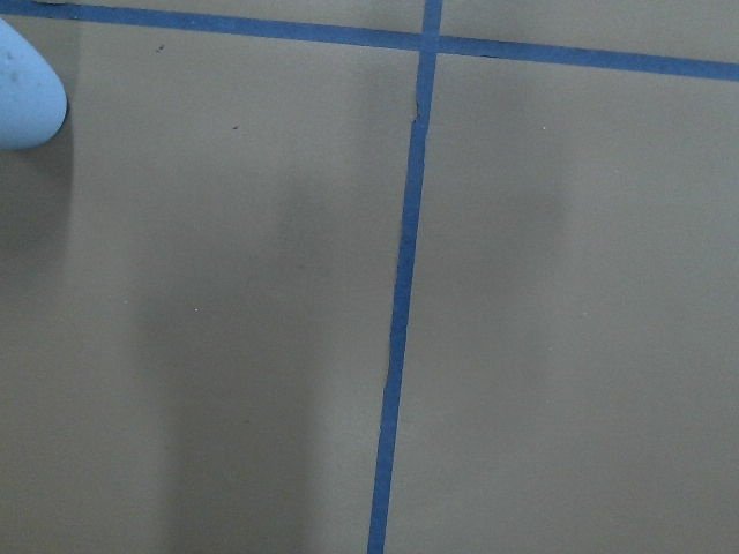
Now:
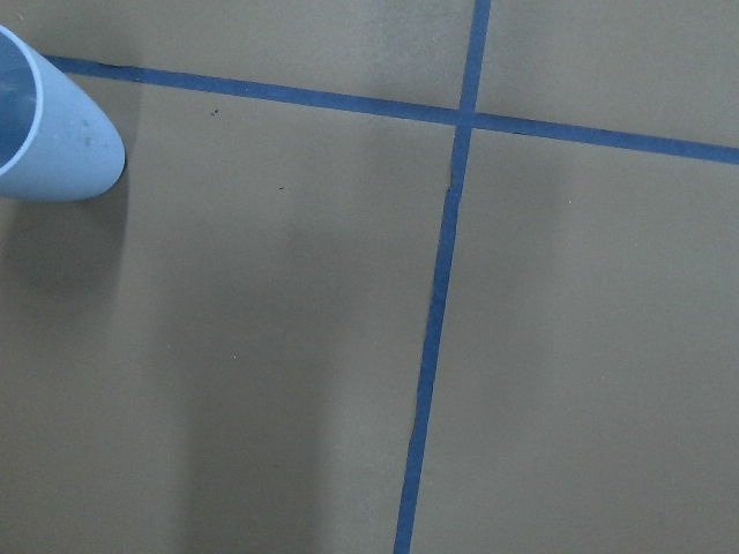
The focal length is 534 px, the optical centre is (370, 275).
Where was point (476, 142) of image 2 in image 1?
[442, 68]
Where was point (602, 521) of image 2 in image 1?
[589, 463]
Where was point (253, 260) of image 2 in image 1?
[209, 206]
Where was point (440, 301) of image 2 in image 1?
[410, 241]
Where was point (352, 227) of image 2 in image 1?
[313, 167]
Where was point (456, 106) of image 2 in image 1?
[419, 30]
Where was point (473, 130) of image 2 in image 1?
[439, 56]
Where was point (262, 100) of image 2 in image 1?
[210, 33]
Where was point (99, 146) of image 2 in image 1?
[30, 84]
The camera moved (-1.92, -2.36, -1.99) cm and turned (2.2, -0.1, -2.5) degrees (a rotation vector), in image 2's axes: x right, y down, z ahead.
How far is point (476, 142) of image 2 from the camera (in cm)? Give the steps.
In image 1: (442, 68)
Lens distortion: small
Without the rotation = (442, 68) rotated by (-2.2, 0.1, 2.5) degrees = (450, 94)
Parallax in y = 94 − 142 = -48 px
Pixels from centre = 94 − 275 = -181 px
Depth = (focal length × move down − pixels from centre × move ahead) / parallax = (534 × (-2.36) − (-181) × (-1.99)) / (-48) = (-1260.24 − 360.19) / (-48) = -1620.43 / (-48) = 33.8 cm
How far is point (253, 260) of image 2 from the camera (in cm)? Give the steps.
In image 1: (209, 206)
Lens distortion: small
Without the rotation = (209, 206) rotated by (-2.2, 0.1, 2.5) degrees = (213, 220)
Parallax in x = 213 − 253 = -40 px
Pixels from centre = 213 − 370 = -157 px
Depth = (focal length × move right − pixels from centre × move ahead) / parallax = (534 × (-1.92) − (-157) × (-1.99)) / (-40) = (-1025.28 − 312.43) / (-40) = -1337.71 / (-40) = 33.4 cm
